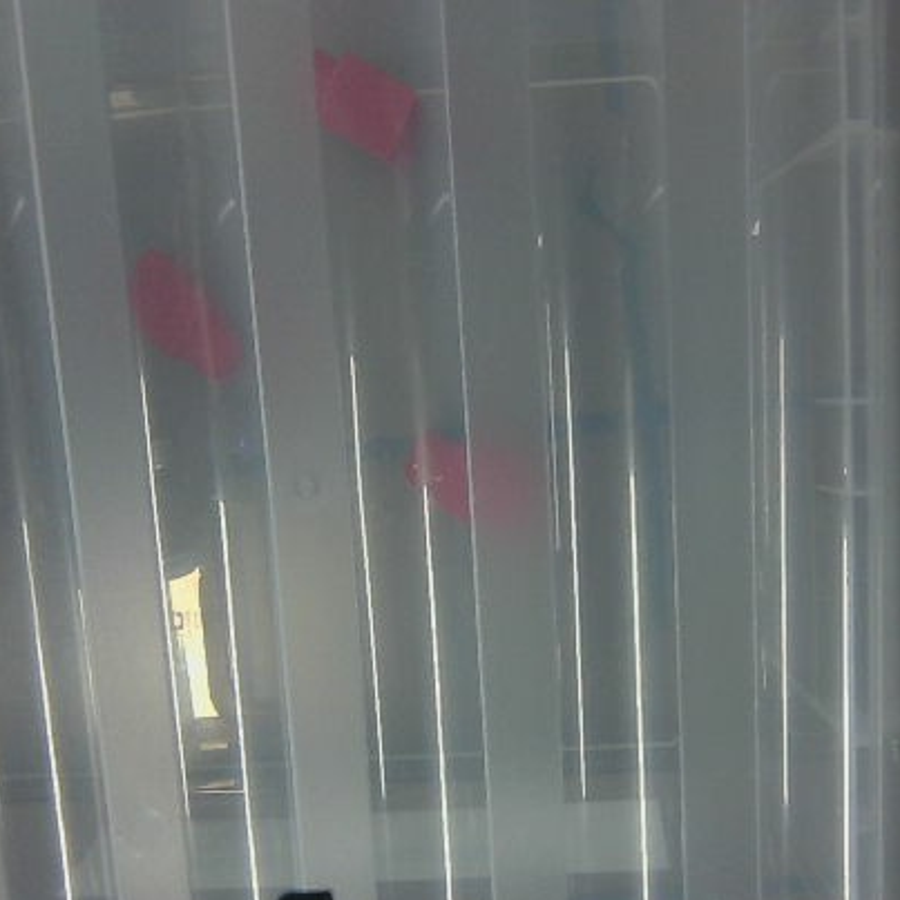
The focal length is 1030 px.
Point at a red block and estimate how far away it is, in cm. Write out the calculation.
Position in the image: (365, 106)
Opposite edges: (316, 79), (406, 128)
Size in the image = sqrt((406 - 316)^2 + (128 - 79)^2) = 102 px
Real size: about 3.0 cm
Depth = focal length * real size / size in the image = 1030 * 3.0 / 102 = 30.3 cm
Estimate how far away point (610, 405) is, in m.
0.312
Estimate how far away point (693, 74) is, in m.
0.296
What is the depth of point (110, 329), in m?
0.313
